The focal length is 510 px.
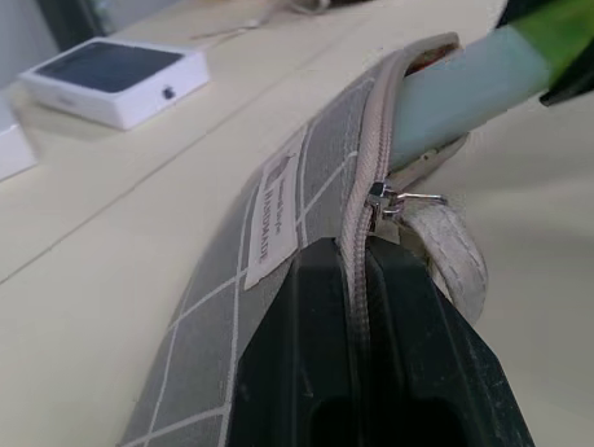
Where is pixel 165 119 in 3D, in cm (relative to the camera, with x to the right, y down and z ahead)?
(-9.8, -7.7, 38.0)

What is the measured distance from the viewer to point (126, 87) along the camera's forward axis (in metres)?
0.383

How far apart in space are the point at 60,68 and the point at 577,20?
16.46 inches

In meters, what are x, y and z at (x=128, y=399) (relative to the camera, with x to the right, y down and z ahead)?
(-0.058, 0.060, 0.175)

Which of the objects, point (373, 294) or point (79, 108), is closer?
point (373, 294)

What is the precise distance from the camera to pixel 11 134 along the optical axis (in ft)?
1.165

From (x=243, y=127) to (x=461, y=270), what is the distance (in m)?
0.259

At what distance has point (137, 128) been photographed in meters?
0.379

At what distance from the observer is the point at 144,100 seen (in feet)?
1.263

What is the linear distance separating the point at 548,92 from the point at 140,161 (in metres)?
0.247

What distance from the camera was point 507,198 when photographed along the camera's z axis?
204 millimetres

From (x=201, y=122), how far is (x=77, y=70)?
15.4 cm

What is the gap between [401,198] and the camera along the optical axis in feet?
0.337

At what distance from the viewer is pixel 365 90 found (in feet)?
0.465

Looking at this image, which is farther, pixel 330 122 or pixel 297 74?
pixel 297 74

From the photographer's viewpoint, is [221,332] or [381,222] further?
[221,332]

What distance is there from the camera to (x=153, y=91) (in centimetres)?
38.9

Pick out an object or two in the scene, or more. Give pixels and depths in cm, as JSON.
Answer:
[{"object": "grid pouch", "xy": [273, 255], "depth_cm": 12.8}]
